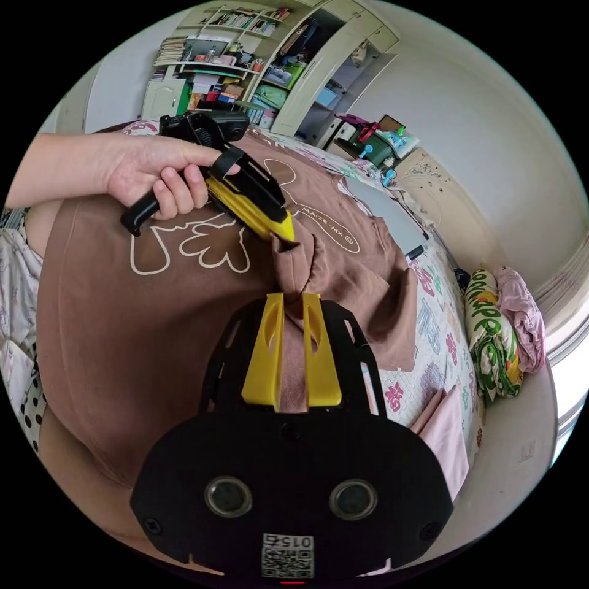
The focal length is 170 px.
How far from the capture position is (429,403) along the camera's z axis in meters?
0.293

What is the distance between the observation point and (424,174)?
57.07 inches

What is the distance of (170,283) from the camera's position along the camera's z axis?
163mm

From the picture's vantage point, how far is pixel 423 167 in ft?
4.672
